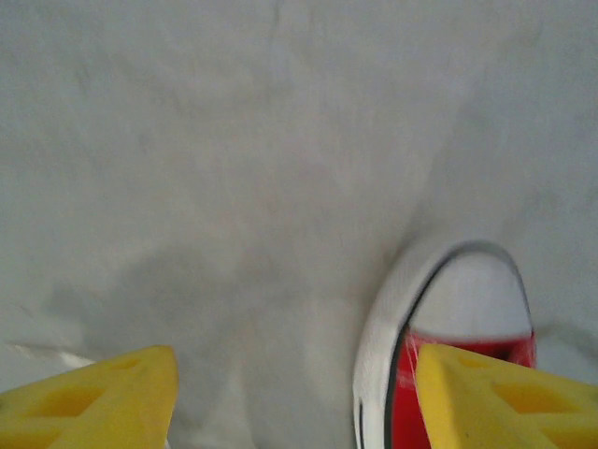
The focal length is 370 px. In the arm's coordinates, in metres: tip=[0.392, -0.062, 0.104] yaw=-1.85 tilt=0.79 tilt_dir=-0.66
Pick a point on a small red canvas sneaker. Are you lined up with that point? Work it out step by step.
Small red canvas sneaker: at (455, 294)
Going straight down, the gripper lands at: (231, 348)
Error right in the picture ≈ 0.093 m
Error up in the picture ≈ 0.023 m
Picture right, in the arm's axes = (cos(yaw), sin(yaw)) = (cos(-1.85), sin(-1.85)) = (-0.276, -0.961)
Picture up, in the arm's axes = (-sin(yaw), cos(yaw)) = (0.961, -0.276)
Move = error right · picture right + error up · picture up = 0.093 · (-0.276, -0.961) + 0.023 · (0.961, -0.276) = (-0.004, -0.096) m
Goal = tip + move = (0.392, -0.062) + (-0.004, -0.096) = (0.388, -0.158) m
Length of the move = √((-0.004)² + (-0.096)²) = 0.096 m
Lined up (within 0.02 m)? 0.096 ≥ 0.02, so no
